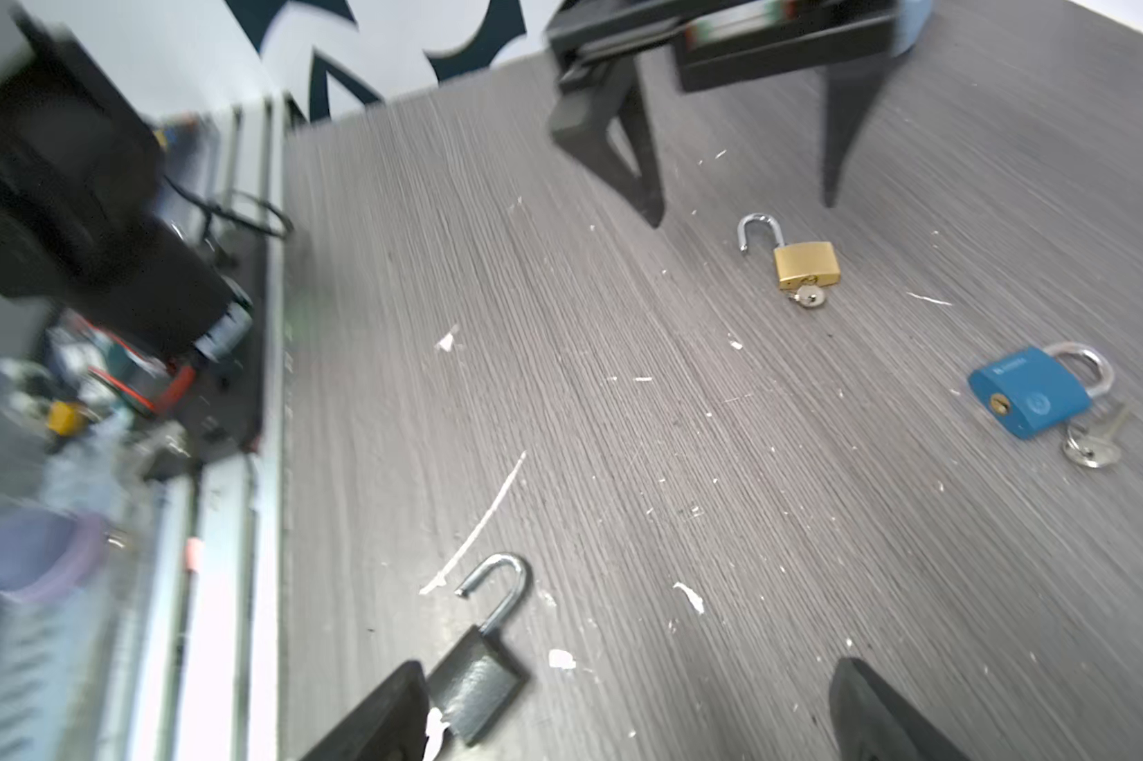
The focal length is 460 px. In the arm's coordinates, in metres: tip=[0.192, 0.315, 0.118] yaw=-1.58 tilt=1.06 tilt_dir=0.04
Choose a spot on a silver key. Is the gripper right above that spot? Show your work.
Silver key: at (1090, 449)
Spot straight below the gripper: (657, 715)
Gap right in the image ≈ 0.206 m
Gap up in the image ≈ 0.096 m
Image right, in the arm's axes = (cos(yaw), sin(yaw)) = (cos(-1.58), sin(-1.58)) = (-0.009, -1.000)
Image up, in the arm's axes = (-sin(yaw), cos(yaw)) = (1.000, -0.009)
Move = gap right · image right + gap up · image up = 0.206 · (-0.009, -1.000) + 0.096 · (1.000, -0.009) = (0.094, -0.207) m
New position = tip + move = (0.192, 0.315) + (0.094, -0.207) = (0.286, 0.108) m
Distance to move = √(0.094² + (-0.207)²) = 0.227 m
Lined up (within 0.02 m)? 0.227 ≥ 0.02, so no
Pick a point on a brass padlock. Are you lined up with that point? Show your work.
Brass padlock: at (804, 261)
Spot straight below the gripper: (657, 715)
Gap right in the image ≈ 0.099 m
Gap up in the image ≈ 0.220 m
Image right, in the arm's axes = (cos(yaw), sin(yaw)) = (cos(-1.58), sin(-1.58)) = (-0.009, -1.000)
Image up, in the arm's axes = (-sin(yaw), cos(yaw)) = (1.000, -0.009)
Move = gap right · image right + gap up · image up = 0.099 · (-0.009, -1.000) + 0.220 · (1.000, -0.009) = (0.219, -0.101) m
New position = tip + move = (0.192, 0.315) + (0.219, -0.101) = (0.411, 0.214) m
Distance to move = √(0.219² + (-0.101)²) = 0.241 m
Lined up (within 0.02 m)? 0.241 ≥ 0.02, so no
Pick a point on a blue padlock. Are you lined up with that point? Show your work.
Blue padlock: at (1026, 388)
Spot straight below the gripper: (657, 715)
Gap right in the image ≈ 0.184 m
Gap up in the image ≈ 0.124 m
Image right, in the arm's axes = (cos(yaw), sin(yaw)) = (cos(-1.58), sin(-1.58)) = (-0.009, -1.000)
Image up, in the arm's axes = (-sin(yaw), cos(yaw)) = (1.000, -0.009)
Move = gap right · image right + gap up · image up = 0.184 · (-0.009, -1.000) + 0.124 · (1.000, -0.009) = (0.122, -0.185) m
New position = tip + move = (0.192, 0.315) + (0.122, -0.185) = (0.314, 0.130) m
Distance to move = √(0.122² + (-0.185)²) = 0.222 m
Lined up (within 0.02 m)? 0.222 ≥ 0.02, so no
